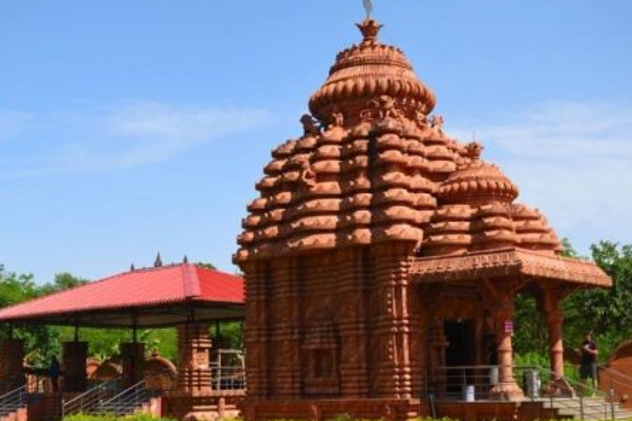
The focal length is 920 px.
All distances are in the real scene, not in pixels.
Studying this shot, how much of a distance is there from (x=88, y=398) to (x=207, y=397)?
5802 millimetres

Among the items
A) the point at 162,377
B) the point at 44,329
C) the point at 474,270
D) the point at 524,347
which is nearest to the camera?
the point at 474,270

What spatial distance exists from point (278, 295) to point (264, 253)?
1.08 m

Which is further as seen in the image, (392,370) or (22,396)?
(22,396)

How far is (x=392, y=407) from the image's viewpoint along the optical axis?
65.1ft

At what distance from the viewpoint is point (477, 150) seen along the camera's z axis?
22077 millimetres

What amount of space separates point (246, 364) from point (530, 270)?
25.9 ft

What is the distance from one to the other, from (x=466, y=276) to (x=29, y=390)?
19.7 meters

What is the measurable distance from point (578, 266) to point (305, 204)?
6.44m

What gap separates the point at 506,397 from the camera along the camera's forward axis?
18.6 metres

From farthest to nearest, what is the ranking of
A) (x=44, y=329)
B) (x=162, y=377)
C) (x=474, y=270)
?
1. (x=44, y=329)
2. (x=162, y=377)
3. (x=474, y=270)

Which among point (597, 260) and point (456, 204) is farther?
point (597, 260)

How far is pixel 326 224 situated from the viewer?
2163 cm

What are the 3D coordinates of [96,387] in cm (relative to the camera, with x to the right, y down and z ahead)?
(-708, 571, 2932)

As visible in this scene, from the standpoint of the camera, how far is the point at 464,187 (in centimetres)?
2111

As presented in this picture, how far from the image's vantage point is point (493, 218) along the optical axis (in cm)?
2043

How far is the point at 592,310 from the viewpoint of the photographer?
3273 cm

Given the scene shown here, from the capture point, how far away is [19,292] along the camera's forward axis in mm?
74663

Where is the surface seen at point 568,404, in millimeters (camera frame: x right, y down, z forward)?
(5111, 3934, 18756)

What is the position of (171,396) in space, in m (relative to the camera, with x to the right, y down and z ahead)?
(-4.01, 5.16, 25.36)

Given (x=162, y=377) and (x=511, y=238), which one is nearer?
(x=511, y=238)

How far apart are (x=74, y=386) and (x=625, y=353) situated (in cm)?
1784

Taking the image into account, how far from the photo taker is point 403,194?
20903 millimetres
